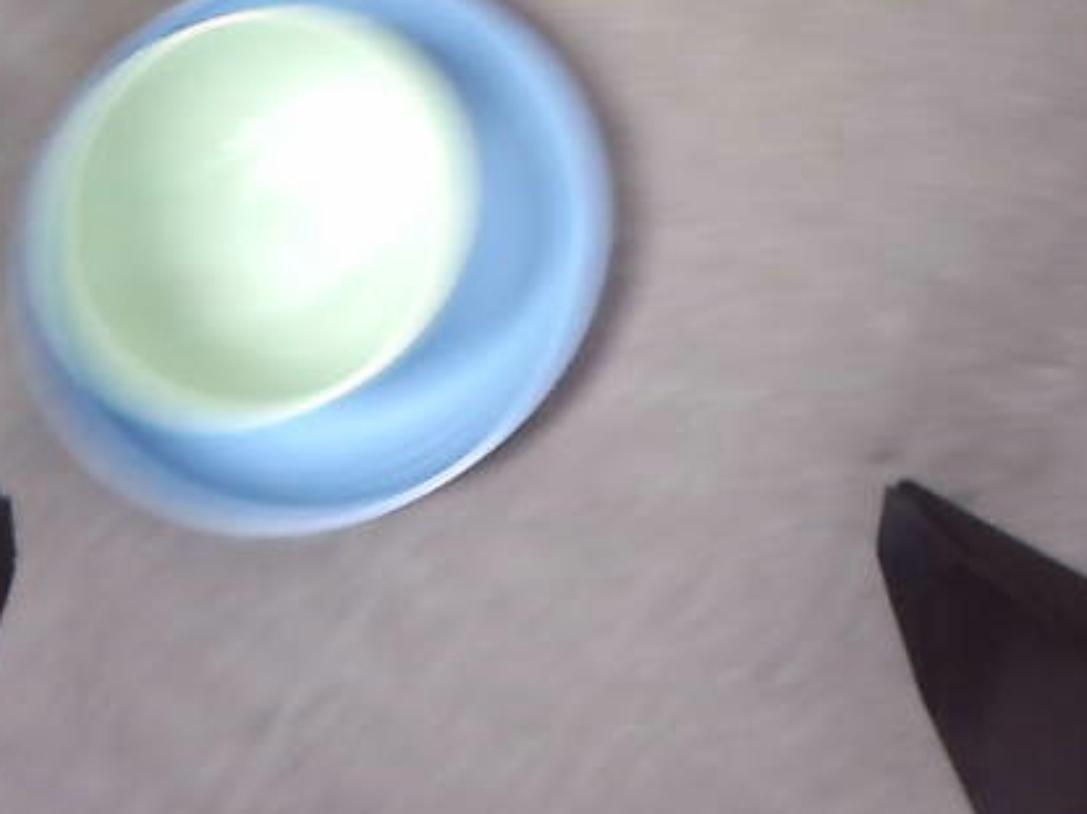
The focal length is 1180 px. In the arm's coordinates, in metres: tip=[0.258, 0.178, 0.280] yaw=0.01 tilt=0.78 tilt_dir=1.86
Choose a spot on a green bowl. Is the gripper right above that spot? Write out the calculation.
Green bowl: at (263, 192)
Spot straight below the gripper: (671, 642)
Offset right in the picture ≈ -0.131 m
Offset up in the picture ≈ 0.150 m
Picture right, in the arm's axes = (cos(yaw), sin(yaw)) = (cos(0.01), sin(0.01)) = (1.000, 0.010)
Picture up, in the arm's axes = (-sin(yaw), cos(yaw)) = (-0.010, 1.000)
Move = offset right × picture right + offset up × picture up = -0.131 × (1.000, 0.010) + 0.150 × (-0.010, 1.000) = (-0.133, 0.149) m
New position = tip + move = (0.258, 0.178) + (-0.133, 0.149) = (0.125, 0.327) m
Distance to move = √((-0.133)² + 0.149²) = 0.200 m
Lined up (within 0.02 m)? 0.200 ≥ 0.02, so no
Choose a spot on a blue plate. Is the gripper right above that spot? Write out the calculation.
Blue plate: at (328, 467)
Spot straight below the gripper: (671, 642)
Offset right in the picture ≈ -0.104 m
Offset up in the picture ≈ 0.053 m
Picture right, in the arm's axes = (cos(yaw), sin(yaw)) = (cos(0.01), sin(0.01)) = (1.000, 0.010)
Picture up, in the arm's axes = (-sin(yaw), cos(yaw)) = (-0.010, 1.000)
Move = offset right × picture right + offset up × picture up = -0.104 × (1.000, 0.010) + 0.053 × (-0.010, 1.000) = (-0.105, 0.052) m
New position = tip + move = (0.258, 0.178) + (-0.105, 0.052) = (0.153, 0.230) m
Distance to move = √((-0.105)² + 0.052²) = 0.117 m
Lined up (within 0.02 m)? 0.117 ≥ 0.02, so no
